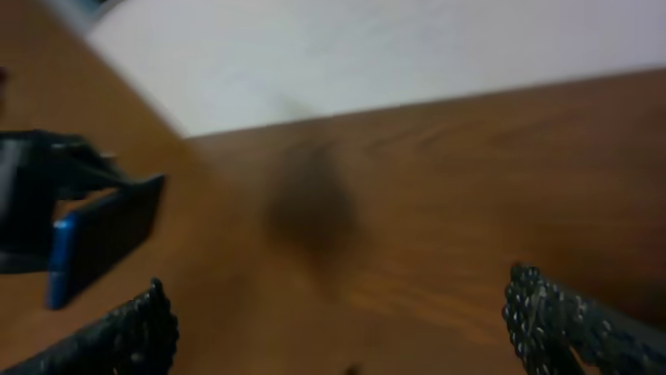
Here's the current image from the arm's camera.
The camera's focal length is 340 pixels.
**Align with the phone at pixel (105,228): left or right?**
left

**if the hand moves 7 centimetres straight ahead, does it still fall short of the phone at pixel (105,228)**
yes

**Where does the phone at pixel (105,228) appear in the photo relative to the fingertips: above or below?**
above

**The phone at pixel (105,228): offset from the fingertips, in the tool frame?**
left: 17.2 centimetres; down: 6.5 centimetres; forward: 14.6 centimetres

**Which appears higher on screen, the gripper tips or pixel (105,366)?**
the gripper tips

